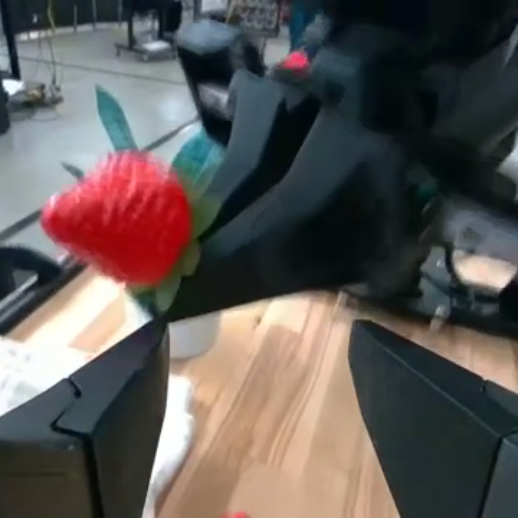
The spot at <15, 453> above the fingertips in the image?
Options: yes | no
no

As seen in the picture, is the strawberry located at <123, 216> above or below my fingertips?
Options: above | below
above

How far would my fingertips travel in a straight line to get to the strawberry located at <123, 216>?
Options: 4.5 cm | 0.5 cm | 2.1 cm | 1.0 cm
4.5 cm

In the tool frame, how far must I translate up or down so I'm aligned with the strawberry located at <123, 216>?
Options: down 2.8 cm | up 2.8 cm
up 2.8 cm

